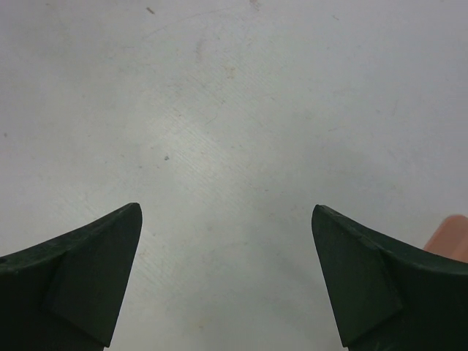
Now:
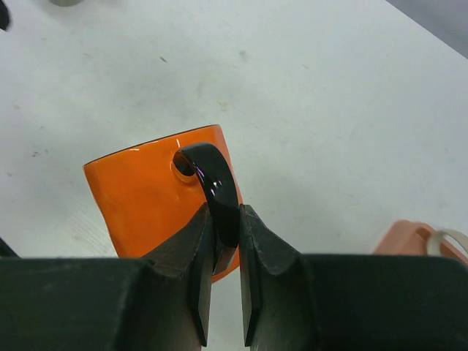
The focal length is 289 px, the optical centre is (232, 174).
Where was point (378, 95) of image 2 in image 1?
[429, 54]
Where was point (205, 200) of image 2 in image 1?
moved
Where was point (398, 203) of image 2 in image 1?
[452, 194]
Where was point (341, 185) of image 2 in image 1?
[381, 172]
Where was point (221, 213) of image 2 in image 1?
moved
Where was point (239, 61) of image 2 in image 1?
[249, 10]
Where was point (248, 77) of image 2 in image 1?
[261, 33]
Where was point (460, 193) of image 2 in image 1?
out of view
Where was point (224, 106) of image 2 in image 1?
[230, 72]
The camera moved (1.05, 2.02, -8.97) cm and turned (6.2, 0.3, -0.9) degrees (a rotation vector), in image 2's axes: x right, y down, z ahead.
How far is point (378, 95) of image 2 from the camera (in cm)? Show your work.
In image 1: (429, 54)
Lens distortion: small
Without the rotation = (429, 54) rotated by (-6.2, -0.3, 0.9) degrees = (421, 92)
Shift in x = 421 - 378 = 43 px
Pixels from centre = 421 - 232 = 189 px
Depth = (focal length * move right - pixels from centre * move ahead) / shift = (289 * 1.05 - 189 * (-8.97)) / 43 = (303.45 - (-1695.33)) / 43 = 1998.78 / 43 = 46.5 cm
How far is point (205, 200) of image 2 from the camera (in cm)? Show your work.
In image 1: it moved, so can't triangulate
Depth by eye ≈ 14.0 cm
